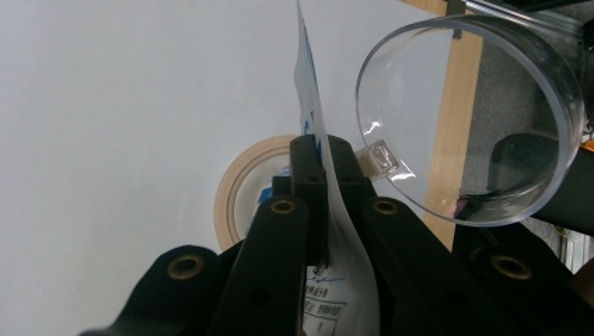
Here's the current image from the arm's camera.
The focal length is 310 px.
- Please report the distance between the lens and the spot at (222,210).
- 0.15 meters.
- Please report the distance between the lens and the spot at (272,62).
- 0.26 meters.
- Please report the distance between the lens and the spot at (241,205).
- 0.16 meters.
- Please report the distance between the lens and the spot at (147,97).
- 0.24 meters.
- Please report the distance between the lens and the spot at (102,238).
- 0.22 meters.
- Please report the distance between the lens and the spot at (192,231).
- 0.23 meters.
